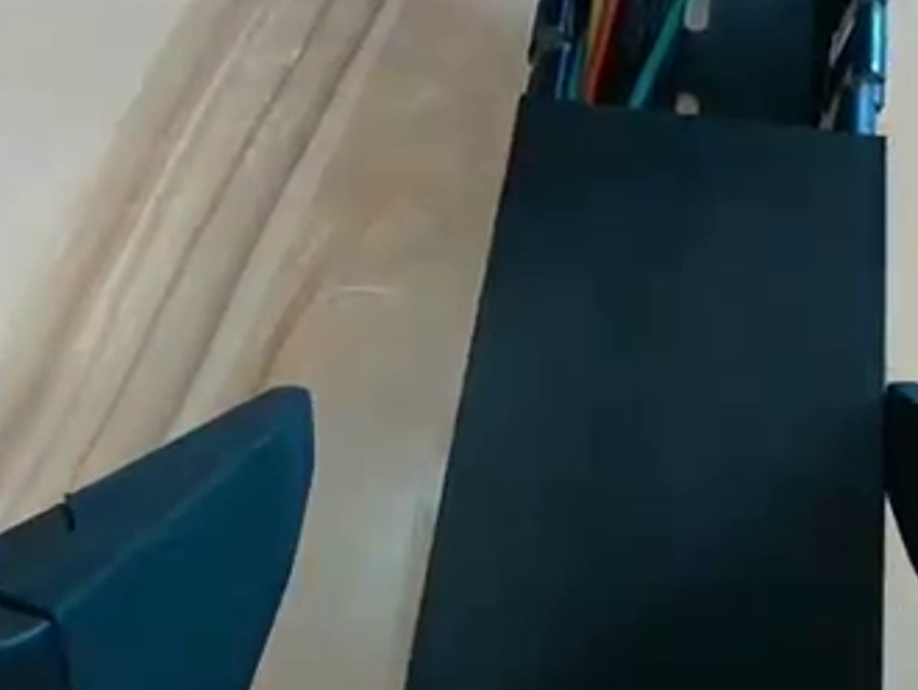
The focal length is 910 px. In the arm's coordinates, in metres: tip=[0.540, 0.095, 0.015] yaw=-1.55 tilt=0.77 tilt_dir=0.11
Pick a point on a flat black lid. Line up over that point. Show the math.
Flat black lid: at (669, 421)
Spot straight below the gripper: (631, 438)
Error right in the picture ≈ 0.004 m
Error up in the picture ≈ 0.000 m
Picture right, in the arm's axes = (cos(yaw), sin(yaw)) = (cos(-1.55), sin(-1.55)) = (0.021, -1.000)
Picture up, in the arm's axes = (-sin(yaw), cos(yaw)) = (1.000, 0.021)
Move = error right × picture right + error up × picture up = 0.004 × (0.021, -1.000) + 0.000 × (1.000, 0.021) = (0.000, -0.004) m
Goal = tip + move = (0.540, 0.095) + (0.000, -0.004) = (0.540, 0.091) m
Length of the move = √(0.000² + (-0.004)²) = 0.004 m
Lined up to begin with (within 0.02 m)? 0.004 < 0.02, so yes
